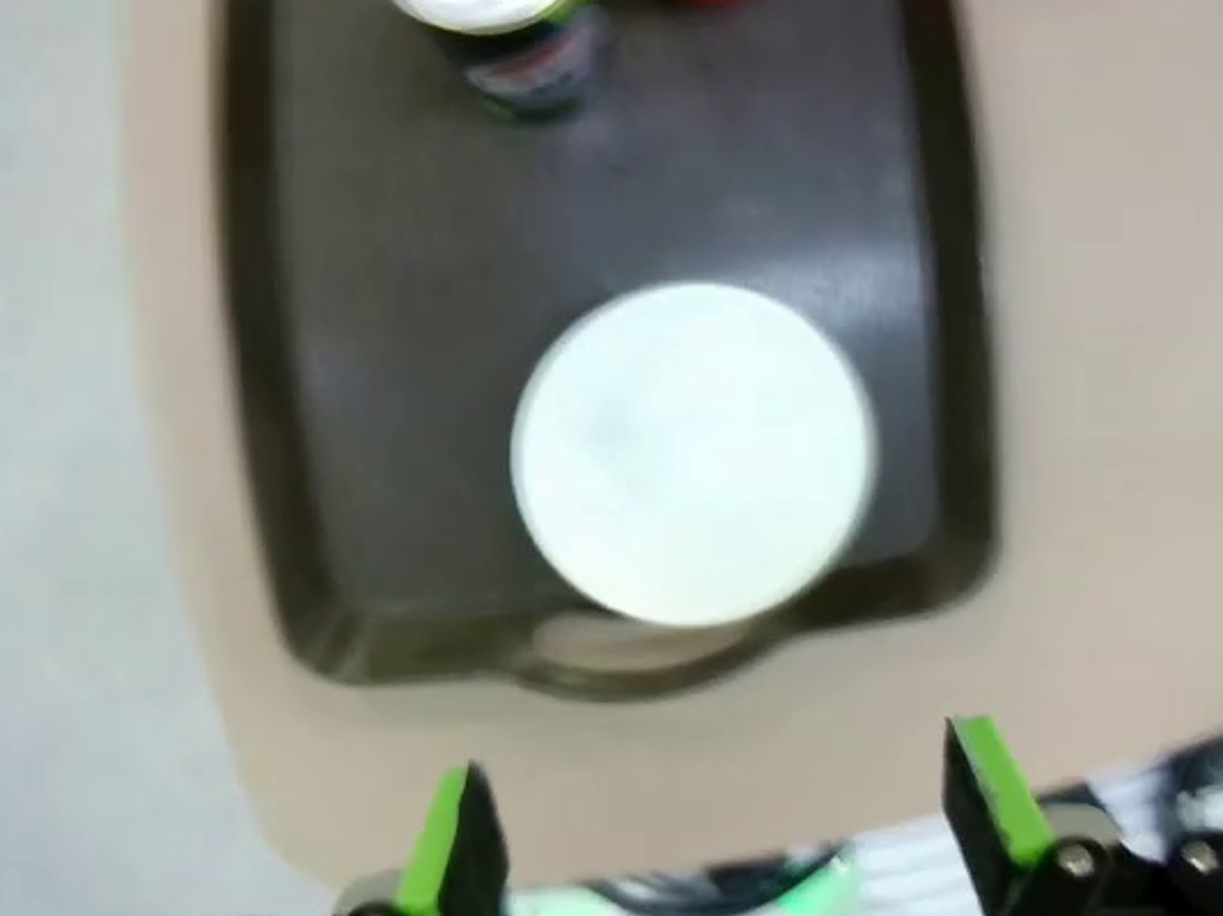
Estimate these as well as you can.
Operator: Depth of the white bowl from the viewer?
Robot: 10.2 inches
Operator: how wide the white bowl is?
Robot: 4.6 inches
